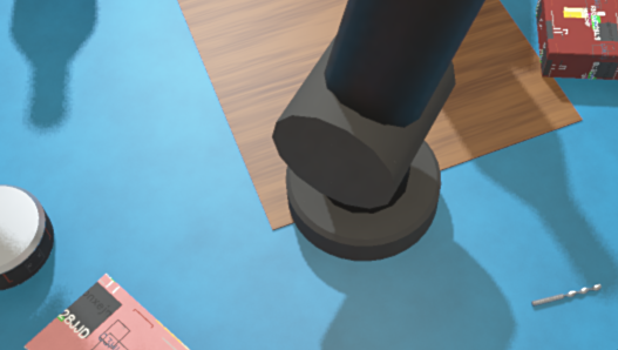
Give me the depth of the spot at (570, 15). 790 millimetres.
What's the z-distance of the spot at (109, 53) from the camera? 832 millimetres.
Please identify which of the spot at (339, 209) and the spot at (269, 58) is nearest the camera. The spot at (339, 209).
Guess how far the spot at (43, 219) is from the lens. 698 millimetres.
